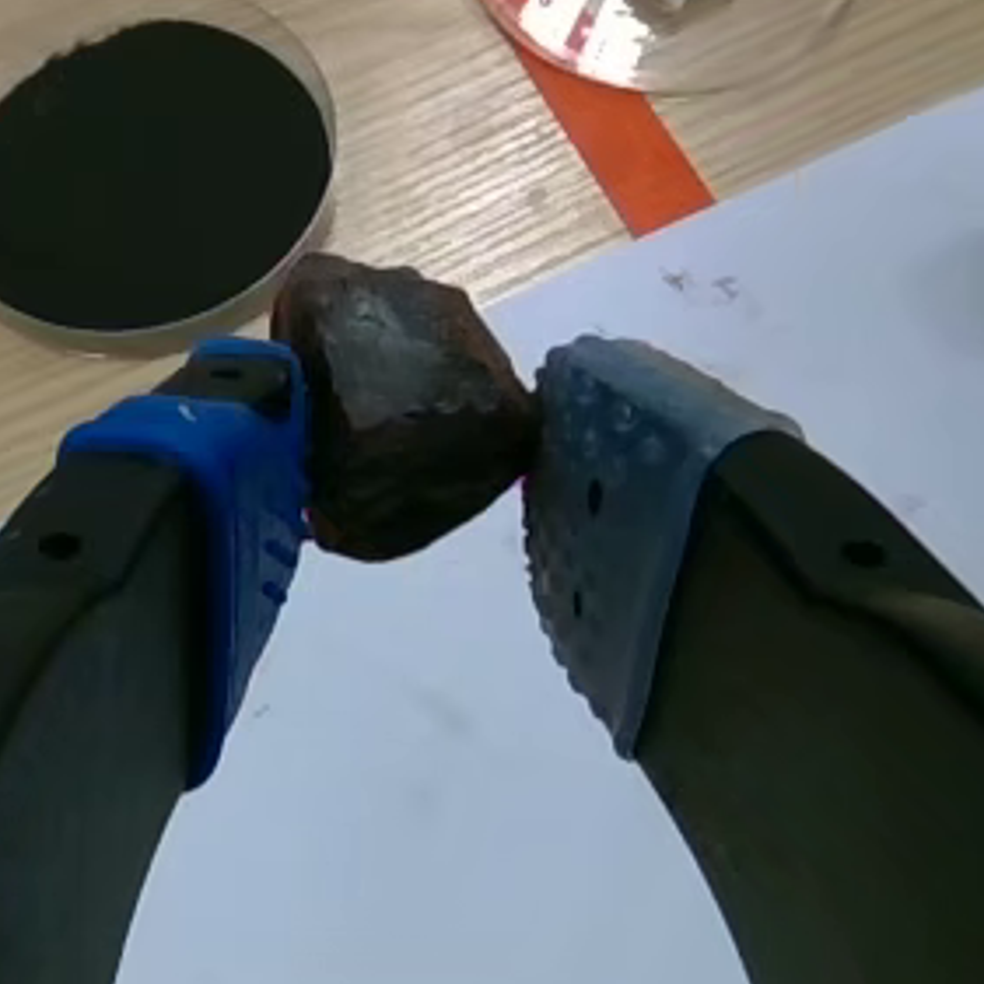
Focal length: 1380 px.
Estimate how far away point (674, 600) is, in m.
0.12
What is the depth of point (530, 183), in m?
0.30
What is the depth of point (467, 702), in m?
0.25
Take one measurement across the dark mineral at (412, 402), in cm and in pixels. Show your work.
Real size ≈ 3.0 cm
Edge pixels: (384, 268), (441, 539)
Size in the image = √((441 - 384)² + (539 - 268)²) = 277 px
